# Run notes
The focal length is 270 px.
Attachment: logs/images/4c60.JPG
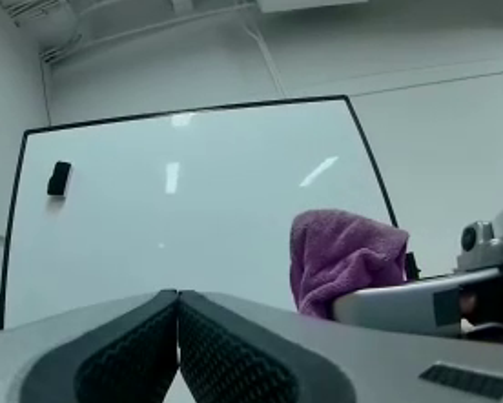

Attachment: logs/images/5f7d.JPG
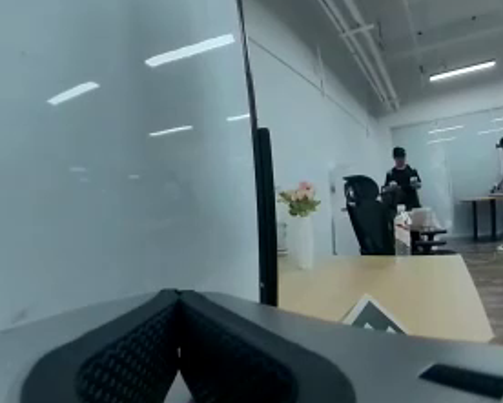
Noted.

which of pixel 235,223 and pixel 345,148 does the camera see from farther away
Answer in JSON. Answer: {"estimate": "pixel 345,148"}
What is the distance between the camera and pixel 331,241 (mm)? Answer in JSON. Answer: {"estimate_mm": 2759}
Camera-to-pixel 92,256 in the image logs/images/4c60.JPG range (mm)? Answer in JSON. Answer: {"estimate_mm": 683}
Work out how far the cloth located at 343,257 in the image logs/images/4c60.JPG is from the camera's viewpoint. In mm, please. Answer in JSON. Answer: {"estimate_mm": 186}
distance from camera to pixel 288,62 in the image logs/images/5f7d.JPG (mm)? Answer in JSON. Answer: {"estimate_mm": 2211}
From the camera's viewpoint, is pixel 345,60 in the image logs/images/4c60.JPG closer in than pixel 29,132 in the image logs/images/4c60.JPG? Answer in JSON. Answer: {"estimate": false}
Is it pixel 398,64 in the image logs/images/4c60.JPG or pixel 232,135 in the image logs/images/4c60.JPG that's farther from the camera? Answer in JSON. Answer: {"estimate": "pixel 398,64 in the image logs/images/4c60.JPG"}
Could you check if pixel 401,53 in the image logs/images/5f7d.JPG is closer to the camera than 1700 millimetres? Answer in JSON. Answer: {"estimate": false}
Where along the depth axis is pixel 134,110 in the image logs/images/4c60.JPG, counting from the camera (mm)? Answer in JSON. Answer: {"estimate_mm": 1690}
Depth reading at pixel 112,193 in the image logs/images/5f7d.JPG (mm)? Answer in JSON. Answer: {"estimate_mm": 178}
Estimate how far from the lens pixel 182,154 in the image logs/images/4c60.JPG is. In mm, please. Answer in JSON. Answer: {"estimate_mm": 823}
